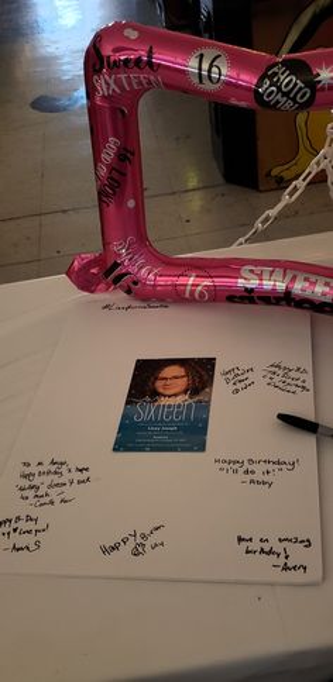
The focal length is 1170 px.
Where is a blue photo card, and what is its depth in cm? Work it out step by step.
Pixel: (167, 406)
Edge pixels: (133, 451), (203, 358)
Apparent size = sqrt((203 - 133)**2 + (451 - 358)**2) = 116 px
Real size ~ 17.0 cm
Distance from the camera = focal length * real size / apparent size = 1170 * 17.0 / 116 = 171.5 cm
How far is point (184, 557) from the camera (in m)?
1.481
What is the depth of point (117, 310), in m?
1.951
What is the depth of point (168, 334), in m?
1.863
